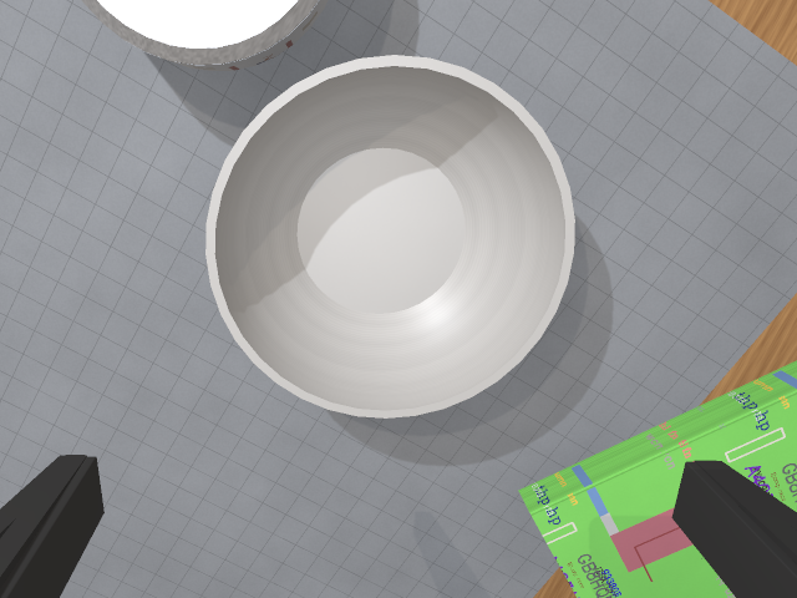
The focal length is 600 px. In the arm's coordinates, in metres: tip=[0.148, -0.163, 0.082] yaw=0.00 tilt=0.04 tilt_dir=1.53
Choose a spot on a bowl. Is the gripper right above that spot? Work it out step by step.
Bowl: pixel (390, 237)
Spot straight below the gripper: (352, 267)
Offset right in the image ~ 0.014 m
Offset up in the image ~ 0.011 m
Image right, in the arm's axes = (cos(yaw), sin(yaw)) = (cos(0.00), sin(0.00)) = (1.000, 0.000)
Image up, in the arm's axes = (-sin(yaw), cos(yaw)) = (0.000, 1.000)
Move = offset right * image right + offset up * image up = 0.014 * (1.000, 0.000) + 0.011 * (0.000, 1.000) = (0.014, 0.011) m
New position = tip + move = (0.148, -0.163) + (0.014, 0.011) = (0.162, -0.152) m
Distance to move = sqrt(0.014**2 + 0.011**2) = 0.018 m
Lined up (within 0.02 m)? 0.018 < 0.02, so yes
